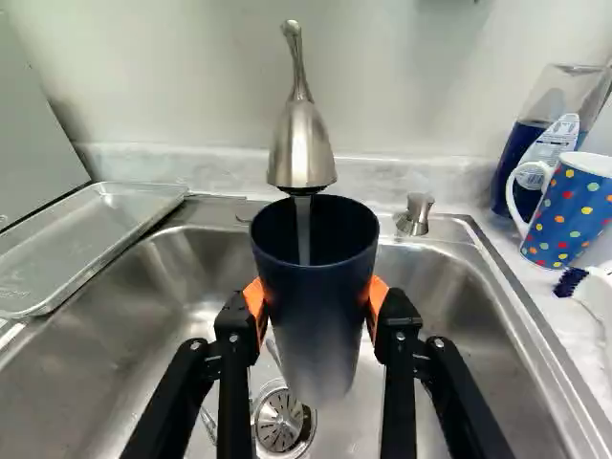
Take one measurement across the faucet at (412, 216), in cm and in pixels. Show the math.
Actual span ≈ 6.9 cm
Endpoints: (409, 233), (418, 192)
Span in pixels = sqrt((418 - 409)^2 + (233 - 192)^2) = 42 px
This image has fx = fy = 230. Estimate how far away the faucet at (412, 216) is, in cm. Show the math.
Depth = focal length * actual span / span in pixels = 230 * 6.9 / 42 = 37.8 cm
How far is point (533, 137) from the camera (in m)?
0.310
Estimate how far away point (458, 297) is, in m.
0.344
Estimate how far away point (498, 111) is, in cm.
37.1
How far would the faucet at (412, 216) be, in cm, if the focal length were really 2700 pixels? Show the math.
Depth = focal length * actual span / span in pixels = 2700 * 6.9 / 42 = 443.6 cm
